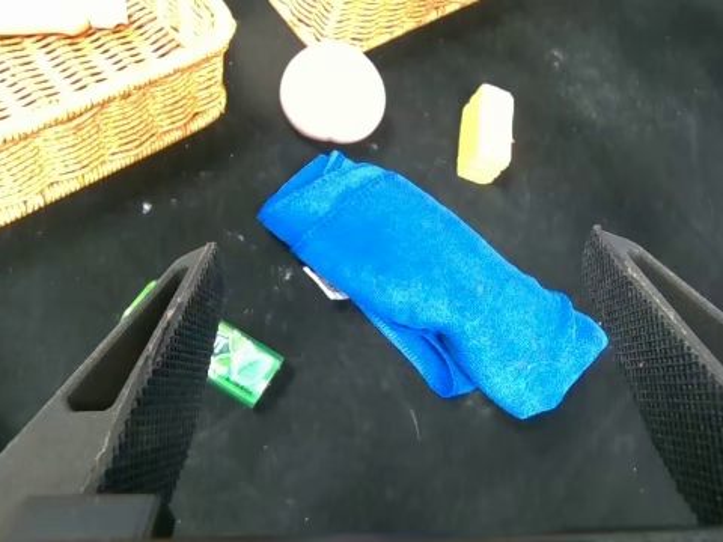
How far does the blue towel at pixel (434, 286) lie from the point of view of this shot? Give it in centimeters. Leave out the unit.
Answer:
26.3
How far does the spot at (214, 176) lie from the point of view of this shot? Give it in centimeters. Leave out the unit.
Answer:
30.7
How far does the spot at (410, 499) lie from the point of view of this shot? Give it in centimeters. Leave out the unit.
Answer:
26.7
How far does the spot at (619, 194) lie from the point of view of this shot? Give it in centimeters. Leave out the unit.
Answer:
40.1
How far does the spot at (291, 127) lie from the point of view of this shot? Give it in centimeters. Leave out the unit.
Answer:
33.6
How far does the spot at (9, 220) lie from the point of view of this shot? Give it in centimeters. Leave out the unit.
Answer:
26.2
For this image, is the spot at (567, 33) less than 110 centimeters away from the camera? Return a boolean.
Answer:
true
